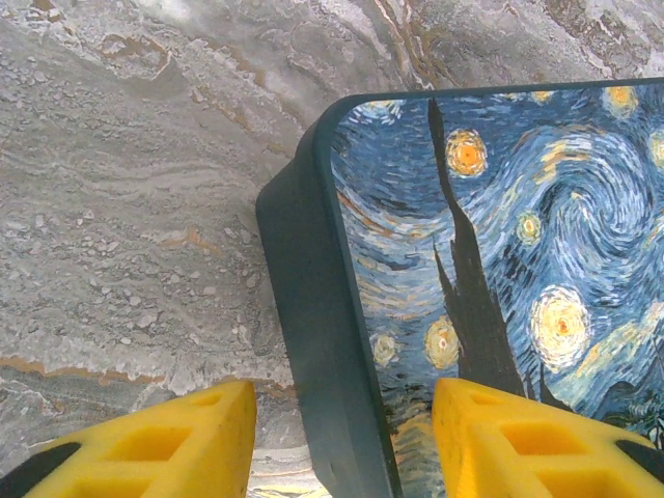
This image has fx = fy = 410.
What distance is point (362, 155) from the camera at?
A. 0.090 meters
B. 0.064 meters
Answer:
A
Tell me the distance from the viewpoint to point (298, 331).
A. 1.057 meters
B. 0.132 meters
C. 0.265 meters
D. 0.529 meters
Answer:
B
Estimate the camera's range to point (589, 372).
A. 0.229 meters
B. 0.057 meters
C. 0.114 meters
Answer:
C
